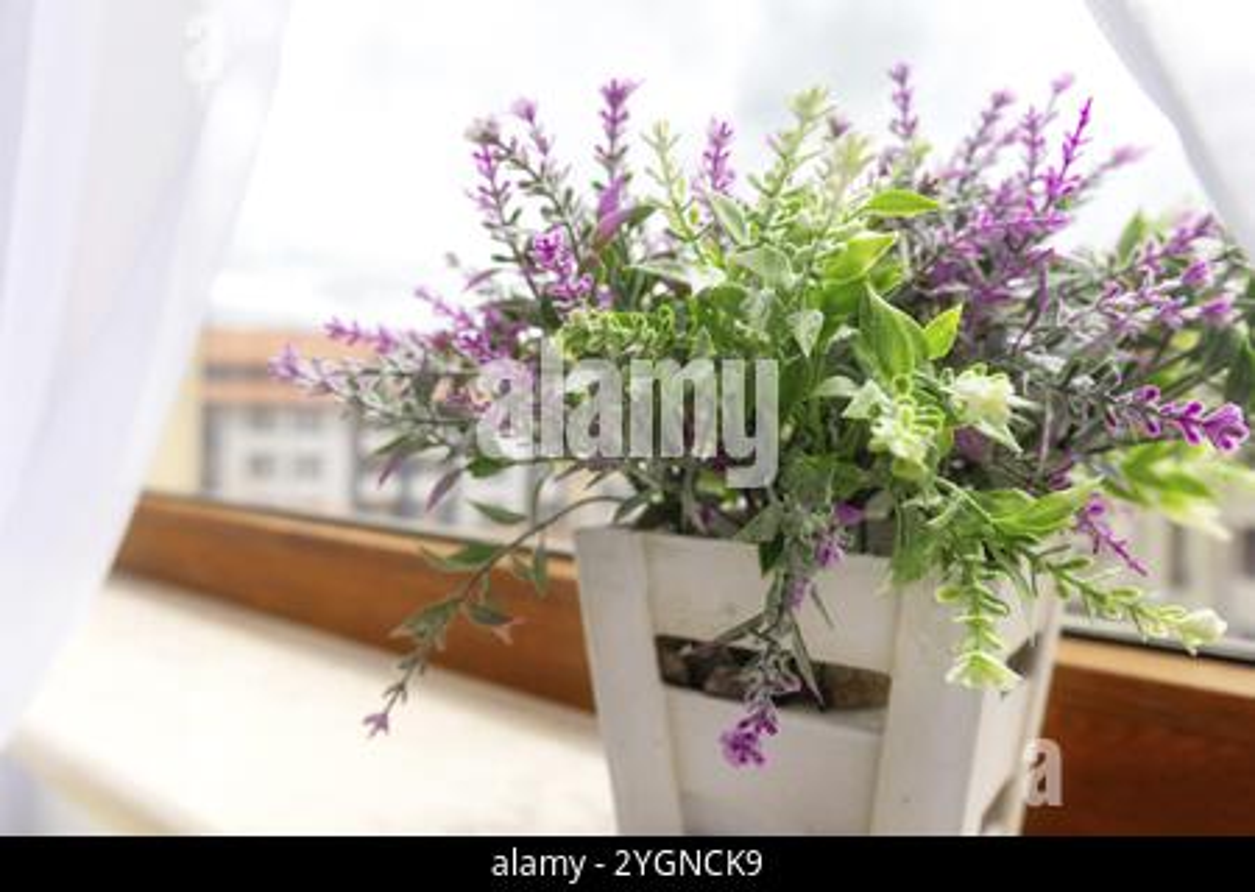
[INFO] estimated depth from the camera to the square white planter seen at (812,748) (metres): 0.514
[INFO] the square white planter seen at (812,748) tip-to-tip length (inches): 6.6
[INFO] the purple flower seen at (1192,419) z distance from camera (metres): 0.416
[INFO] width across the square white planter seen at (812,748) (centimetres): 10.9
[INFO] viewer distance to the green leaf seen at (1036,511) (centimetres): 42.6
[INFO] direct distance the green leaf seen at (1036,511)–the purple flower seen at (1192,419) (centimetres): 5.4
